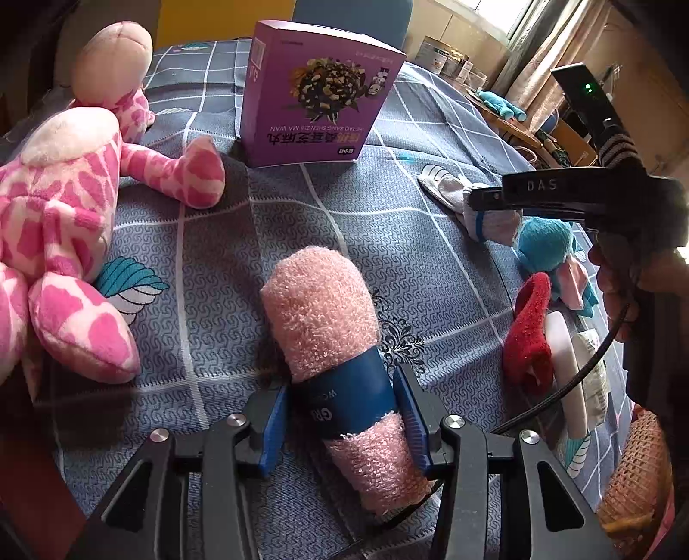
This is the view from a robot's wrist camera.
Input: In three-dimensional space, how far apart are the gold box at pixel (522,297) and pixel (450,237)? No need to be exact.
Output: No gold box in view, so I can't say.
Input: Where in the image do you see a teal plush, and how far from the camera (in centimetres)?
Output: (545,246), 20 cm
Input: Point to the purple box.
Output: (317,93)
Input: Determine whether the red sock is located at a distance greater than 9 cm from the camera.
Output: yes
